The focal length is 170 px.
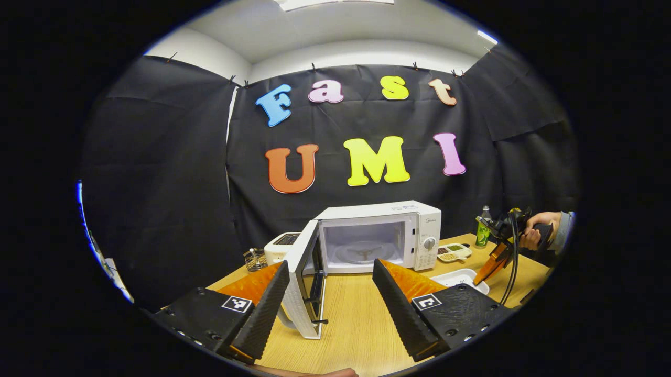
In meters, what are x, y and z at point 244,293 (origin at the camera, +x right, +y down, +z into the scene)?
(-0.059, 0.075, 0.078)

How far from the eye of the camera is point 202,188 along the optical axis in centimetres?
68.4

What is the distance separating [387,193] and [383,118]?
500 millimetres

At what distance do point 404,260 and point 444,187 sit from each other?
1.876 feet

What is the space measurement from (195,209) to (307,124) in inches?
32.27

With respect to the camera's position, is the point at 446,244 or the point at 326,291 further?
the point at 446,244

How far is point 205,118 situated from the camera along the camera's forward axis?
67.1 centimetres

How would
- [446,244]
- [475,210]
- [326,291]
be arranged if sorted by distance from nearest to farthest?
[326,291]
[446,244]
[475,210]

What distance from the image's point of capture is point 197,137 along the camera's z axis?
2.109 ft

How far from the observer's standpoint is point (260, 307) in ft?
0.220

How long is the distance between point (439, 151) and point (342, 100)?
672mm

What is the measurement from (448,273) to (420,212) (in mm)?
269

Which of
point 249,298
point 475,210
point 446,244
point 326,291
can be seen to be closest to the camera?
point 249,298

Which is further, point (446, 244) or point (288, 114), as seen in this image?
point (288, 114)

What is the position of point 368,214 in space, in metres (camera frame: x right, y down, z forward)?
(0.109, 0.085, 0.525)

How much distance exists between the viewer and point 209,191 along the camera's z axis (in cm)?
72.7

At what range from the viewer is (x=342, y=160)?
882 mm

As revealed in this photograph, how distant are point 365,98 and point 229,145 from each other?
919 millimetres

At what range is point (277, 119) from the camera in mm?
909

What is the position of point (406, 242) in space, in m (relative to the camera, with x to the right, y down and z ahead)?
(0.234, 0.189, 0.490)

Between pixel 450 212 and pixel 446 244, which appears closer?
pixel 446 244

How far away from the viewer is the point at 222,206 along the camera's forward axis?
78.9 centimetres

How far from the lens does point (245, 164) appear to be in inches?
34.92
